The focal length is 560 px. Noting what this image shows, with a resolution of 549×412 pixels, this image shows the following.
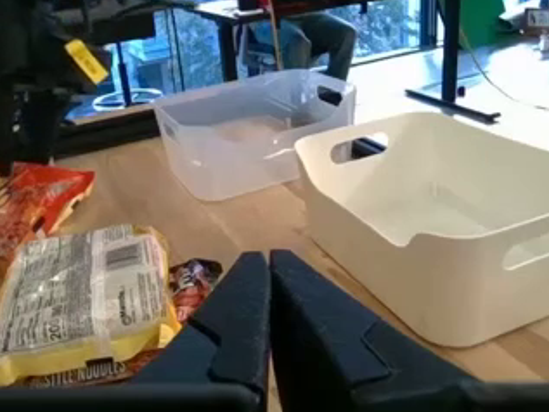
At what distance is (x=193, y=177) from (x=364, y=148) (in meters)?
0.18

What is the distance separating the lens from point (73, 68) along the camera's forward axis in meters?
0.47

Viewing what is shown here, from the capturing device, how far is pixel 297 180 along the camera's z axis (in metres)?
0.59

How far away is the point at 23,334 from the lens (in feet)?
0.96

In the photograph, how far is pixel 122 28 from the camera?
3.288 ft

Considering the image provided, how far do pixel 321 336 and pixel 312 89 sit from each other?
0.59 meters

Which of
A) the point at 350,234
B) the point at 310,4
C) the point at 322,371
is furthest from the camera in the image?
the point at 310,4

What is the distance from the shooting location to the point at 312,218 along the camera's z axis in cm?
45.5

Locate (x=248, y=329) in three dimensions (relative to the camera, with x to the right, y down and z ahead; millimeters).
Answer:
(-3, 16, 73)

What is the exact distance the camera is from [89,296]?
312 mm

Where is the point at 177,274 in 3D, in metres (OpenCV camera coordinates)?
(-0.066, 0.046, 0.380)

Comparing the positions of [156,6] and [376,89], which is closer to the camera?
[156,6]

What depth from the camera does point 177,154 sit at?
1.899ft

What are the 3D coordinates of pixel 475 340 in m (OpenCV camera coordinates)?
(0.117, 0.078, 0.348)

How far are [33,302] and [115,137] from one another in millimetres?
455

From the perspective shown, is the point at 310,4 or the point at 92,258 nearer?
the point at 92,258

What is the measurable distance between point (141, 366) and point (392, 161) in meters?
0.29

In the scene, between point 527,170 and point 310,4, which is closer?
point 527,170

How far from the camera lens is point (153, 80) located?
337.5 centimetres

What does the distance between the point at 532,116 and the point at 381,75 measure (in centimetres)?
118.2

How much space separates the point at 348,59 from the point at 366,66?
2.584 ft

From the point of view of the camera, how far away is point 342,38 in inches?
138.50

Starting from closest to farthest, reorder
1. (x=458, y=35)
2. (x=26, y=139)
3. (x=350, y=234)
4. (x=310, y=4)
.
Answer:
(x=350, y=234) → (x=26, y=139) → (x=310, y=4) → (x=458, y=35)
